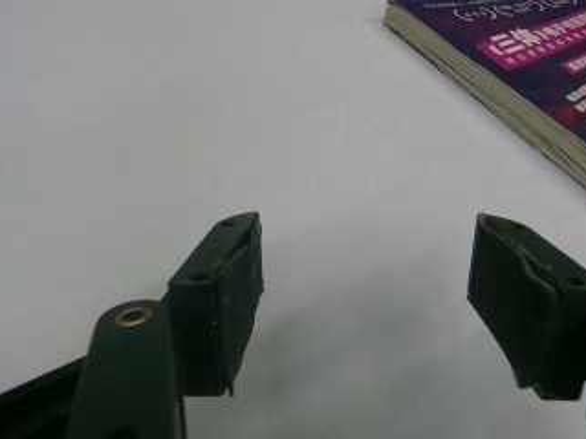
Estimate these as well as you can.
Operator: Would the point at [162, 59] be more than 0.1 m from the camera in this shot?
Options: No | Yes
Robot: Yes
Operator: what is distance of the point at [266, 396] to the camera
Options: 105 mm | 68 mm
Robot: 105 mm
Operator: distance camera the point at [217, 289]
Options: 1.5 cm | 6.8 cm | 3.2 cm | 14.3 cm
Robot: 6.8 cm
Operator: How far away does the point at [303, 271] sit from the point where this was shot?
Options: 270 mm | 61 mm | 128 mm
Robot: 128 mm
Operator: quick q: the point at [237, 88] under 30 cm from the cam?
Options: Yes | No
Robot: Yes
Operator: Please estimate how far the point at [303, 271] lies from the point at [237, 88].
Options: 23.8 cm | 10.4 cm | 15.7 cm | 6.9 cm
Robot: 10.4 cm
